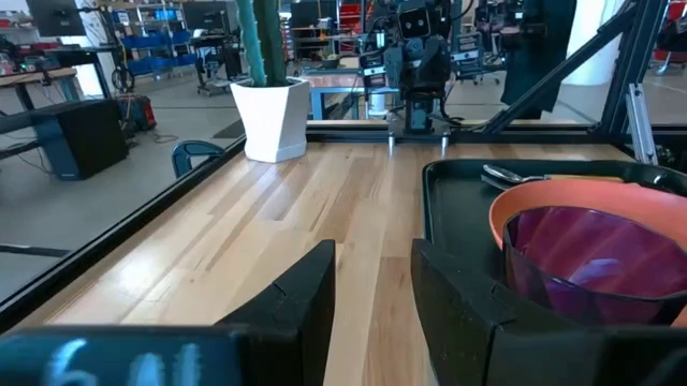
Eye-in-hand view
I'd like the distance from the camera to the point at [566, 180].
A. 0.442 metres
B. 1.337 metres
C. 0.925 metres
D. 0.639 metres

A.

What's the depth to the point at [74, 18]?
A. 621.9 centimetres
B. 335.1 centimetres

B.

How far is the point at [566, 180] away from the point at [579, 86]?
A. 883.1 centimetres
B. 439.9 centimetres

B.

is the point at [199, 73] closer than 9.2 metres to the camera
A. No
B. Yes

B.

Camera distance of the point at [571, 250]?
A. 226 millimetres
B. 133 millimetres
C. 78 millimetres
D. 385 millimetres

A.

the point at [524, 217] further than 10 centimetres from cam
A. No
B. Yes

B.

